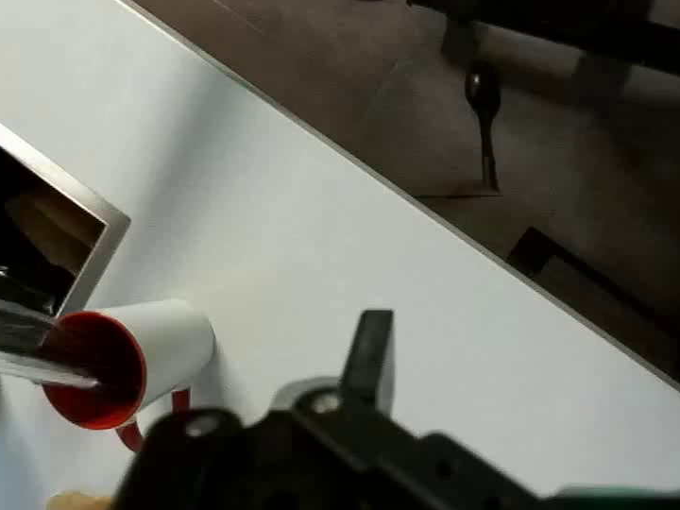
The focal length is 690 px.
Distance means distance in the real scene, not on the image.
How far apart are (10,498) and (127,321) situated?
1.011ft

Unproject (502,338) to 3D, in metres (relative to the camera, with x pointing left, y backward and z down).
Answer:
(-0.133, -0.551, 0.068)

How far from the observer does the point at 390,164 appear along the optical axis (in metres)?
1.54

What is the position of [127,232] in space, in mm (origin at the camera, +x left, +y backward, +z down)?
(188, -665, -20)

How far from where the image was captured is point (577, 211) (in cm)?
139.6

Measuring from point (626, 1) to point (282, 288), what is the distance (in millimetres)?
1092

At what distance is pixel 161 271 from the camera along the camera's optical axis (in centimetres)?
65.6

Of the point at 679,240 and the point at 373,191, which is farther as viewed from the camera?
the point at 679,240

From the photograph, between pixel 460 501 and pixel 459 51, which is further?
pixel 459 51

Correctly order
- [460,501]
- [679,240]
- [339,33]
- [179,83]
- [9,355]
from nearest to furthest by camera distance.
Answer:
1. [460,501]
2. [9,355]
3. [179,83]
4. [679,240]
5. [339,33]

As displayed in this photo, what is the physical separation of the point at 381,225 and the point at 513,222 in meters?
0.93

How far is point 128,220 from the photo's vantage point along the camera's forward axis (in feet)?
2.17

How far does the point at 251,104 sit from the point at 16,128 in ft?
0.77

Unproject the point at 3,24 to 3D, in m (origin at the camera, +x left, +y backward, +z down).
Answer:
(0.302, -0.691, -0.210)

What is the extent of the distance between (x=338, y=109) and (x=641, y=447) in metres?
1.18

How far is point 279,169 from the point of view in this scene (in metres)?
0.61

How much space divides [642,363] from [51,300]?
53.6cm

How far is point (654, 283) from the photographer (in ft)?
4.43

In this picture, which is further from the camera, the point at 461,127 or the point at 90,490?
the point at 461,127

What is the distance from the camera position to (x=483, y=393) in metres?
0.56

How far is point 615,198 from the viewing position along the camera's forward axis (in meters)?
1.37

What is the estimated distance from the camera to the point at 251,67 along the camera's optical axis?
5.377ft

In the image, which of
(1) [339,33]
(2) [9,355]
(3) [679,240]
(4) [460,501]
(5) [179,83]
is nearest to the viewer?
(4) [460,501]
